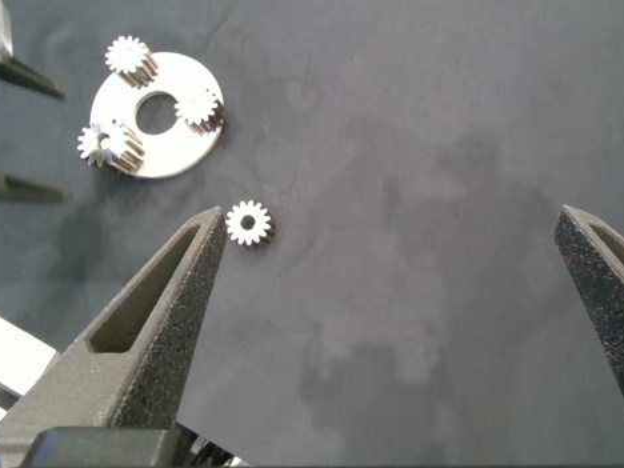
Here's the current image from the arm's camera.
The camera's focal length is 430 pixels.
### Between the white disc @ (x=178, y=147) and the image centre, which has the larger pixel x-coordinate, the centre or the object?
The centre.

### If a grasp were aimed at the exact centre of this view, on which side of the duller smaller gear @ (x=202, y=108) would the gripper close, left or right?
Right.

